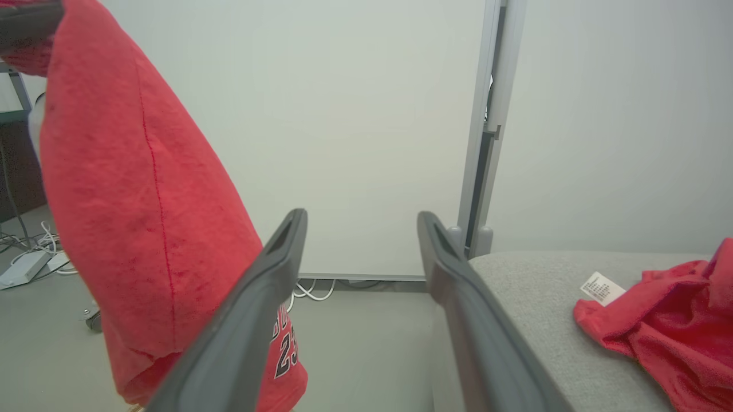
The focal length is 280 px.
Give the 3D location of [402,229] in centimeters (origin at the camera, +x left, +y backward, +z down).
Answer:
(-9.9, -74.6, 7.0)

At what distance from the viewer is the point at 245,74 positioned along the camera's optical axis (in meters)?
0.61

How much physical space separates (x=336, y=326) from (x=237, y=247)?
2.129ft

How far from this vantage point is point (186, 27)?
57.8cm

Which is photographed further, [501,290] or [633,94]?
[633,94]

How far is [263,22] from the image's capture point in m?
0.57

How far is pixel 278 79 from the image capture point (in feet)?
2.01

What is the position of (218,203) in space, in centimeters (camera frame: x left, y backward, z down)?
(8.6, -16.2, 0.0)

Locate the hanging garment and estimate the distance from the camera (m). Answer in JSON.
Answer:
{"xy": [138, 212], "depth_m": 0.127}

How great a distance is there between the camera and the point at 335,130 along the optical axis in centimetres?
65.0

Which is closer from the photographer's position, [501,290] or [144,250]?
[144,250]

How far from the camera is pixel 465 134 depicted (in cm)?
63.9

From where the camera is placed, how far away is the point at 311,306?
808 millimetres

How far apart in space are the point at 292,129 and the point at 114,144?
0.56 metres

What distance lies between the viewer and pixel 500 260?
0.43 m

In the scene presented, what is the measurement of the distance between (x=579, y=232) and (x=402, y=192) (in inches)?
18.94

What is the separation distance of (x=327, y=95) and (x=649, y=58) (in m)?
0.68

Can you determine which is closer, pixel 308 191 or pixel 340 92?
pixel 340 92
